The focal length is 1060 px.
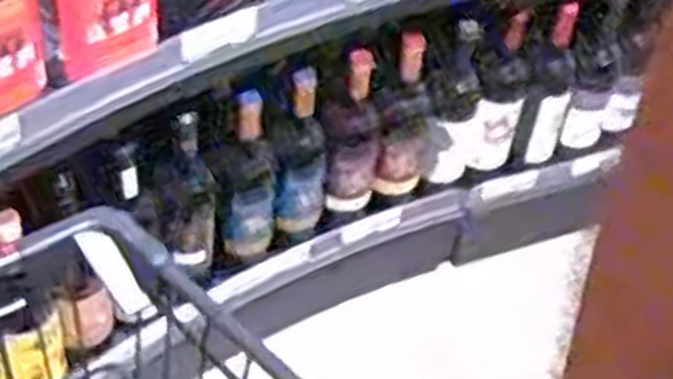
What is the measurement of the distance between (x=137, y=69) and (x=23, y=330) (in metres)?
0.30

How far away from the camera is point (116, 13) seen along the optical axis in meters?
0.98

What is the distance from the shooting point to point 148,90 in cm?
104.6

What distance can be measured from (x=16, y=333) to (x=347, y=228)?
1.461ft

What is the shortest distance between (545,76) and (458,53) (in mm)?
147

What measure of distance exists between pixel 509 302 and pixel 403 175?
0.991 ft

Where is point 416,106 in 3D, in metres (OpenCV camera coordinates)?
(0.098, -0.102, 1.296)

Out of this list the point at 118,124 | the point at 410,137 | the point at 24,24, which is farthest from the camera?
the point at 410,137

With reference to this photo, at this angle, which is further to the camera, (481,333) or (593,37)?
(481,333)

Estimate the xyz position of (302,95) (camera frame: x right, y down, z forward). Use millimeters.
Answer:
(-38, -106, 1189)

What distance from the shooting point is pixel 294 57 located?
114.6 centimetres

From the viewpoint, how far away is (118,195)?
3.628ft

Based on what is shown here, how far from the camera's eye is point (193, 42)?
104.6 centimetres

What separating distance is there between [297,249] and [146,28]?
41.4 cm

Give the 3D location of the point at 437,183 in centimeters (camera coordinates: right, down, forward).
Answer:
(13.3, -0.8, 139.4)

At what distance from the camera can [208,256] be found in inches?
48.39

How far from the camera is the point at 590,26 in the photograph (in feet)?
4.39

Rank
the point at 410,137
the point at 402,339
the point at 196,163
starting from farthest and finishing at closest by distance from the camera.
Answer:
the point at 402,339, the point at 410,137, the point at 196,163

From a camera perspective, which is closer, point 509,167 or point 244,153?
point 244,153

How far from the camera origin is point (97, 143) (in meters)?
1.04

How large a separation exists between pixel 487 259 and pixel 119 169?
24.82 inches

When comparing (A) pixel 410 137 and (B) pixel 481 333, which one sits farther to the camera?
(B) pixel 481 333

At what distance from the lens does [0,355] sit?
3.549 feet
